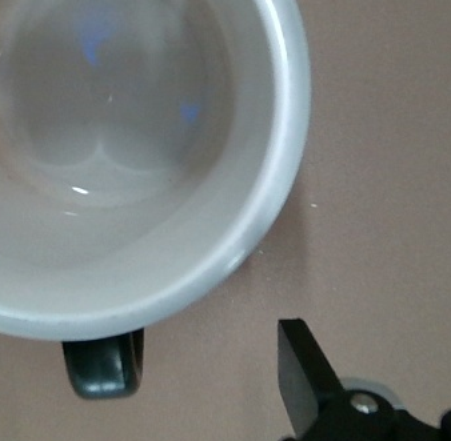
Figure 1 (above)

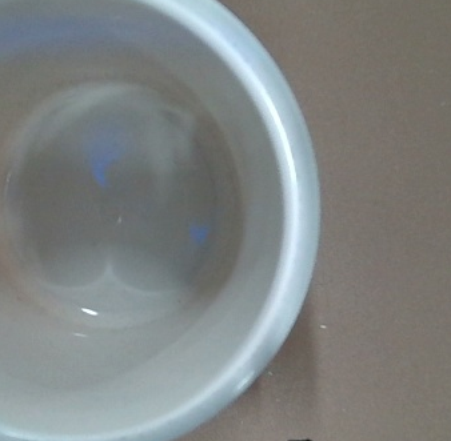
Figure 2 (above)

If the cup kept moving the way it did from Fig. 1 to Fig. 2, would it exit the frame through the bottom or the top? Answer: the bottom
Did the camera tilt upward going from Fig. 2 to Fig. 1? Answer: no
